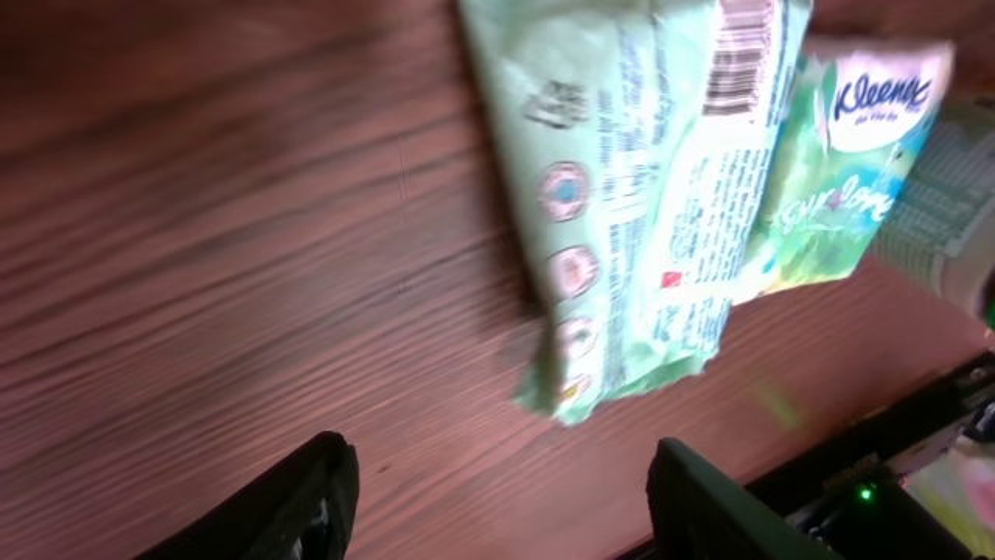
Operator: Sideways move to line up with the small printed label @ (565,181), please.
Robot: Approximately 0.015 meters right.
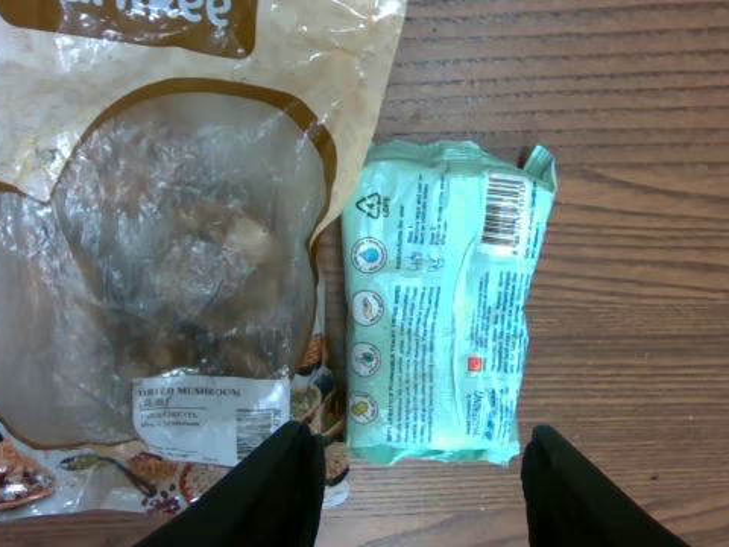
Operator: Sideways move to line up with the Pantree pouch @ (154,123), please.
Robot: Approximately 0.076 meters left.
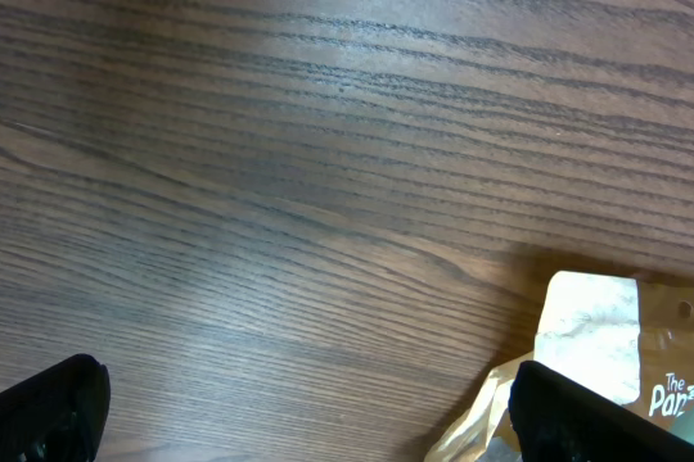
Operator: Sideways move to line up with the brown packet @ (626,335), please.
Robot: Approximately 0.140 meters right.
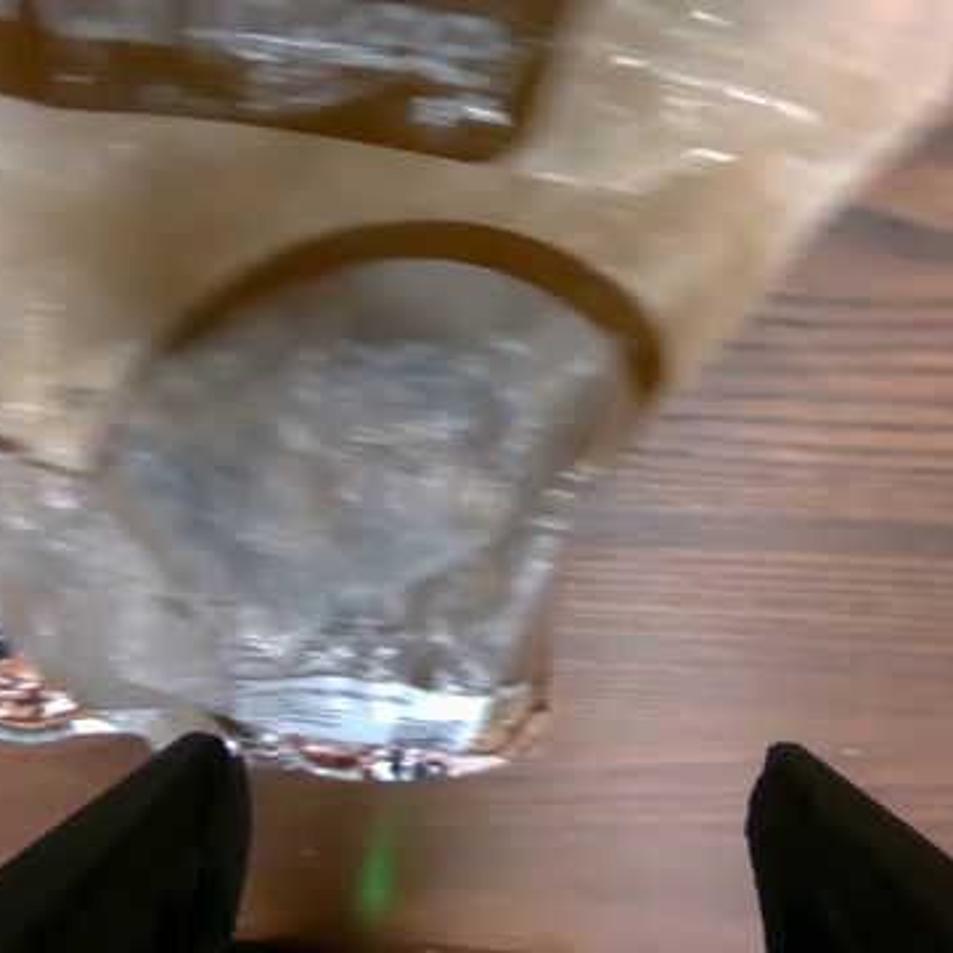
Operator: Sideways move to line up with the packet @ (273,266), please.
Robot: Approximately 0.026 meters left.
